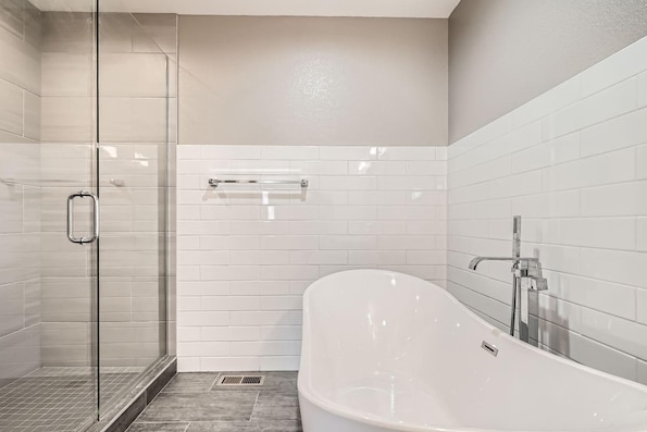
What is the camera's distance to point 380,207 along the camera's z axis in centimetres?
264

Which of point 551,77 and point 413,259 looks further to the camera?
point 413,259

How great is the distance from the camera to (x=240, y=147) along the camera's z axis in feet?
8.54

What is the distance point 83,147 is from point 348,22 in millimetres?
1892

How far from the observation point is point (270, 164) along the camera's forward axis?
8.56 feet

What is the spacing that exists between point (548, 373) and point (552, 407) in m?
0.10

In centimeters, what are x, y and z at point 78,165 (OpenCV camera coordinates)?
(-128, -26, 193)

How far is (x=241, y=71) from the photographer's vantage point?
2.62 metres

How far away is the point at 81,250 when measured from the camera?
1.92 metres

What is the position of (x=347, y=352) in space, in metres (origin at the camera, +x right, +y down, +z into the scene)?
(0.14, 0.78, 2.12)

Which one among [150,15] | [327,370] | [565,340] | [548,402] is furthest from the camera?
[150,15]

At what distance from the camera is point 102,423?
1714 mm

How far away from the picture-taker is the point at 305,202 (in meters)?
2.61

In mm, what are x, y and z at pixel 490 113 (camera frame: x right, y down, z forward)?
(915, -558, 2036)

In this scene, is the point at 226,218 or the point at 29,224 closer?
the point at 29,224

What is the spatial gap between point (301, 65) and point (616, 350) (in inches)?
92.0

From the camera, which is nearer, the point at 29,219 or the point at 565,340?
the point at 565,340

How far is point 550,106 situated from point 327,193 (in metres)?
1.45

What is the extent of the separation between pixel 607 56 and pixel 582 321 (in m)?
0.91

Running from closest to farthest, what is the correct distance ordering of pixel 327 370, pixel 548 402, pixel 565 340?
pixel 548 402
pixel 565 340
pixel 327 370

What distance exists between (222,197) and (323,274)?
0.89 meters

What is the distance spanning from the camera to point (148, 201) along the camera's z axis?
2367 mm

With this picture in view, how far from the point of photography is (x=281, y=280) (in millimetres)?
2602
